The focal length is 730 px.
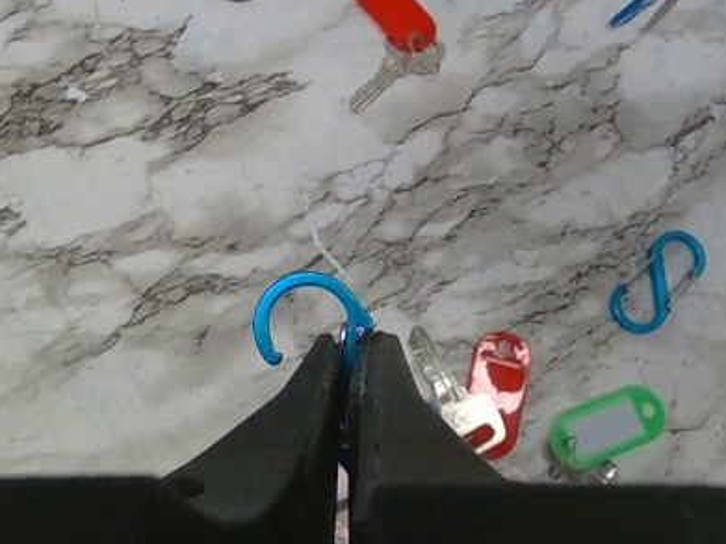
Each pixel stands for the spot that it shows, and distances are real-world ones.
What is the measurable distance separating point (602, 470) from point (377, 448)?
0.686 feet

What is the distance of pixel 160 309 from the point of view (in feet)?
0.889

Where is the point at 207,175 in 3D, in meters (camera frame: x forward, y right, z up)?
(0.289, -0.061, 0.038)

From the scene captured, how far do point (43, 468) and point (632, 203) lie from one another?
0.819 ft

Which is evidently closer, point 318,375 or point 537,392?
point 318,375

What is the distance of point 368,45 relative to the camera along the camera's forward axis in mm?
316

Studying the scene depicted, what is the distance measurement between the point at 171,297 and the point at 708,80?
0.259 meters

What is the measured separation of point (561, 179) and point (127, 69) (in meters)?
0.186

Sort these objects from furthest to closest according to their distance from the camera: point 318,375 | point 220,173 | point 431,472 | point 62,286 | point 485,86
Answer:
1. point 485,86
2. point 220,173
3. point 62,286
4. point 318,375
5. point 431,472

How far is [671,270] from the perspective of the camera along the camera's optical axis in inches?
11.73

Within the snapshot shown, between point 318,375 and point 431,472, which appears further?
point 318,375

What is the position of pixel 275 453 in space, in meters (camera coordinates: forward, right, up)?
(0.085, -0.010, -0.021)

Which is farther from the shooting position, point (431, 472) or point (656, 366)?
point (656, 366)

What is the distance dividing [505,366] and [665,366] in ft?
0.219

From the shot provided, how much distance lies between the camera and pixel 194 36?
1.009 ft

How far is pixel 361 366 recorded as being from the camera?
123mm

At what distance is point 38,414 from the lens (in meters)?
0.255

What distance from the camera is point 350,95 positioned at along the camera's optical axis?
30.7 cm

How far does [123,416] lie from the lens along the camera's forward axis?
10.16 inches

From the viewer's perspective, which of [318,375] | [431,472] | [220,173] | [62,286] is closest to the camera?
[431,472]

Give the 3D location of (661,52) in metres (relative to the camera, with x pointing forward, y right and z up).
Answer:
(0.333, 0.140, 0.103)

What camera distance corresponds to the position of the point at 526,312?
0.286 metres

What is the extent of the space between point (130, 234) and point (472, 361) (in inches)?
5.44
